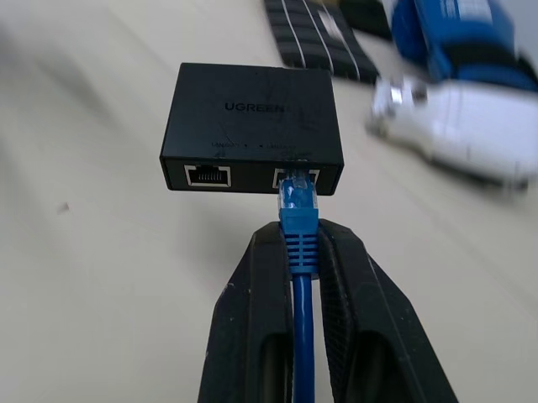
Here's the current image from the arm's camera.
Q: Looking at the small black box at <245, 125>, how wide is it in m? Answer in JSON.
A: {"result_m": 0.056}
